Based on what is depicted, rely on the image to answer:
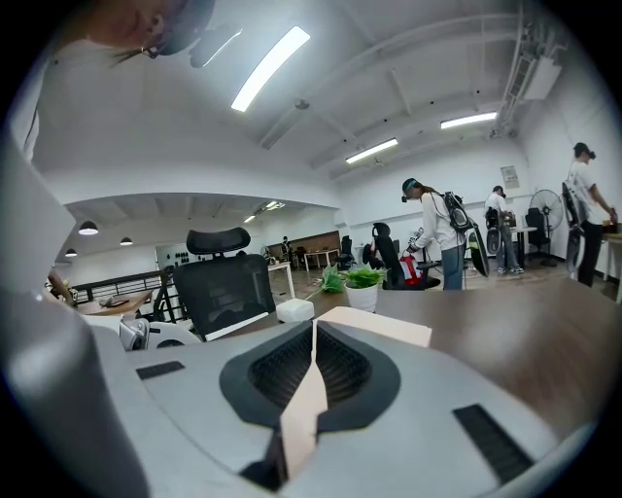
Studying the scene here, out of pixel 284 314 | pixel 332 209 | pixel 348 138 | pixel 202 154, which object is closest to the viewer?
pixel 284 314

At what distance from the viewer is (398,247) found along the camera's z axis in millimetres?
3840

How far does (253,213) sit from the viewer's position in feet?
17.307

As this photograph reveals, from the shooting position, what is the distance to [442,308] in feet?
1.104

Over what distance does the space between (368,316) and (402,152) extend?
14.441 ft

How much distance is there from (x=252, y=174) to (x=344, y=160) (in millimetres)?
2607

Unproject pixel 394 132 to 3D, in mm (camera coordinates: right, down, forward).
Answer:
(1773, -2593, 2515)

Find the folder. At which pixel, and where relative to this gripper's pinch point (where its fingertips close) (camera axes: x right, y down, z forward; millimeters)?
(374,326), offset (138, 114, 178)

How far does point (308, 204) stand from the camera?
390.9 cm

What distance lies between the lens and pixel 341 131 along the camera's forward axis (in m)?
2.586

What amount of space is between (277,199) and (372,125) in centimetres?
273.7

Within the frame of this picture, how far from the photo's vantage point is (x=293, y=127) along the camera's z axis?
255.3cm

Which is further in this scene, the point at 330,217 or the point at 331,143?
the point at 330,217

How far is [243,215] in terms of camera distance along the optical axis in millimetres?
5247

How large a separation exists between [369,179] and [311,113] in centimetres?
263.9

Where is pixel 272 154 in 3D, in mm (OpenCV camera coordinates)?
(-982, -2247, 3043)

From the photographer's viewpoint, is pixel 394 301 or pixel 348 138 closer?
pixel 394 301

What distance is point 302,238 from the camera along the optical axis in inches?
245.73
